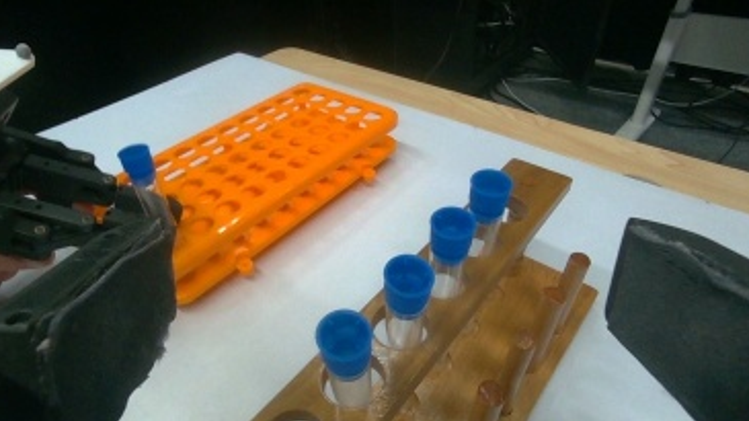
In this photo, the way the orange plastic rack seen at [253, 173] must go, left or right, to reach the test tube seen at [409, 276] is right.
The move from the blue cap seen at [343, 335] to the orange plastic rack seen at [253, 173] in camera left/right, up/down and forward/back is 7 cm left, 6 cm up and 20 cm forward.
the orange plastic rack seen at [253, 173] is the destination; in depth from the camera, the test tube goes farther
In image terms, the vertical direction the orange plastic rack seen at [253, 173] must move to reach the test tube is down.
